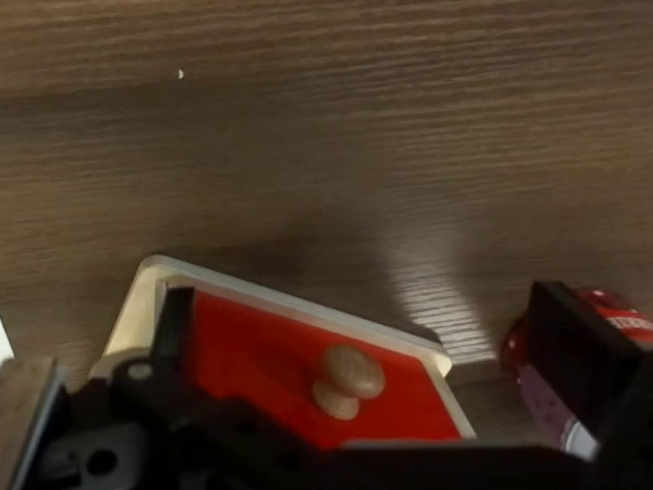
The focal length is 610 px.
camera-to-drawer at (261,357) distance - 22.5 cm
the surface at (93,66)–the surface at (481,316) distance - 19.5 cm
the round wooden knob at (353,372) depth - 21.1 cm
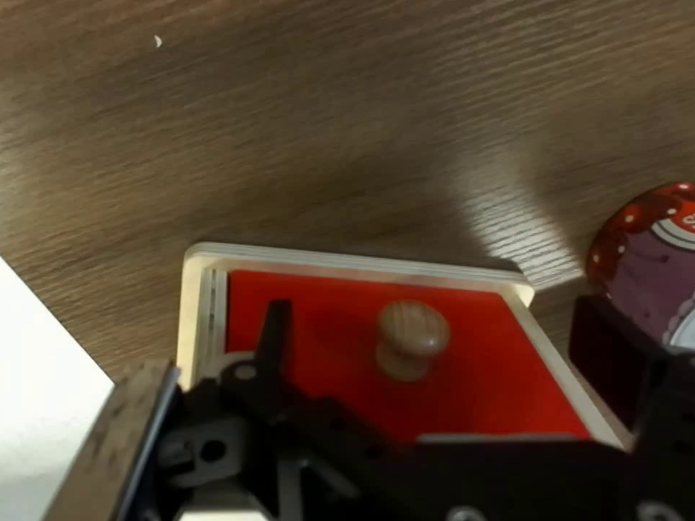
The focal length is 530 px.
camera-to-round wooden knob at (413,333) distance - 16.5 cm
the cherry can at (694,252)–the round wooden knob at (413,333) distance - 9.9 cm
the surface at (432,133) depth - 19.1 cm
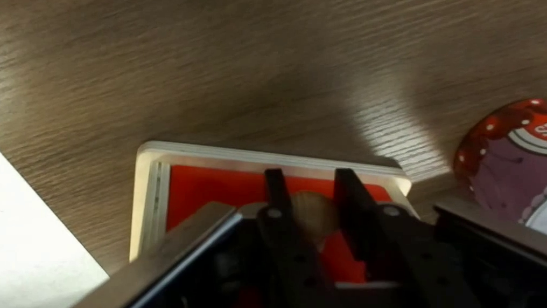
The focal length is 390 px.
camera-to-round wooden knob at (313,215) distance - 15.5 cm
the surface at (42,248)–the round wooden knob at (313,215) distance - 132.6 cm
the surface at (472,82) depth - 19.9 cm
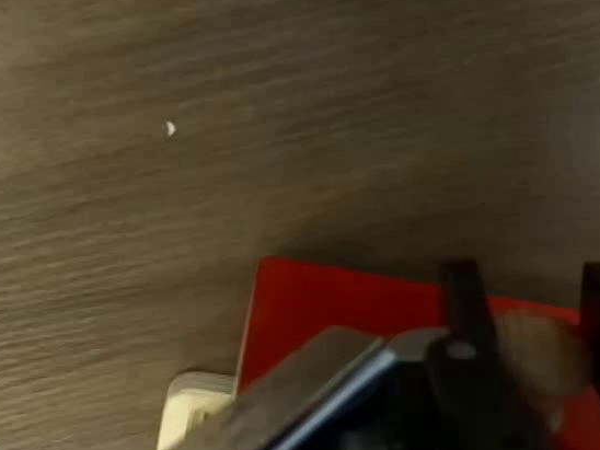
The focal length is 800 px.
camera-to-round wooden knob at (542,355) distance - 14.6 cm
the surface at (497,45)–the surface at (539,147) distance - 2.8 cm
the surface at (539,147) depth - 18.7 cm
